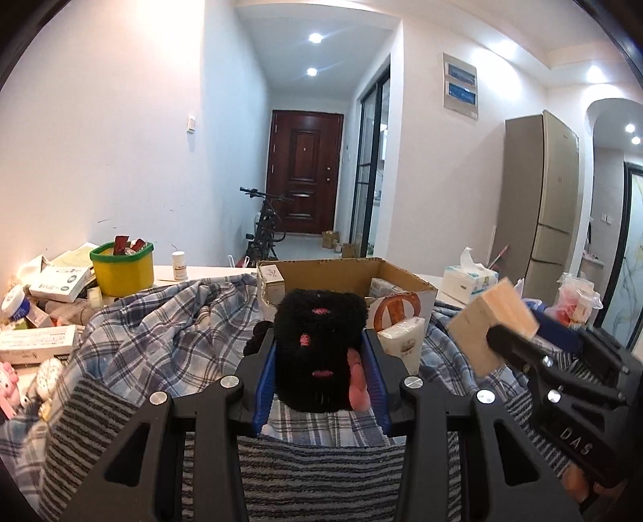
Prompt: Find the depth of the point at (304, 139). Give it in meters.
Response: The depth is 3.749 m.

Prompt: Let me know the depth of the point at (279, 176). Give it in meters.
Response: Somewhere near 3.955 m.

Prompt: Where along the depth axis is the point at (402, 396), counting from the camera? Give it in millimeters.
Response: Its depth is about 69 mm.

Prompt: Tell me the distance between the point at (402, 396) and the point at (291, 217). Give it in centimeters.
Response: 428.9 cm or so.

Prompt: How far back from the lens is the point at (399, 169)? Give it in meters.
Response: The camera is 1.465 m from the point at (399, 169).

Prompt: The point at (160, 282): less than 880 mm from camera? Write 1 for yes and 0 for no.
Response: 1

